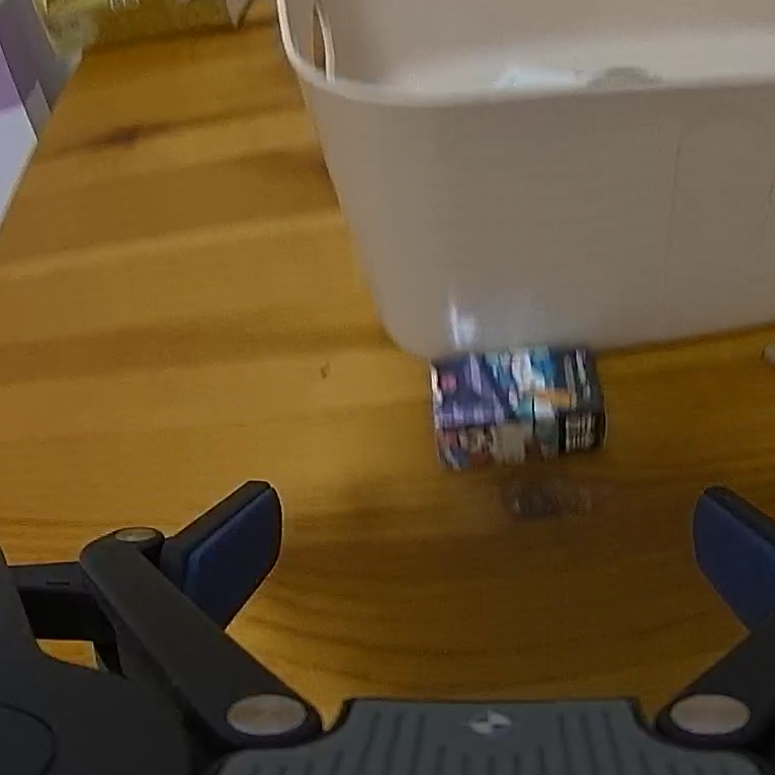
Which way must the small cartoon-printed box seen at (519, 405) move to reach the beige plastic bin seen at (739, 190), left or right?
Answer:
Right.
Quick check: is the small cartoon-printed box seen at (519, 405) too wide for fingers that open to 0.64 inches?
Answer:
Yes.
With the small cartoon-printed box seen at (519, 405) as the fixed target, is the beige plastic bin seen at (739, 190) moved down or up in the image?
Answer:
Down.
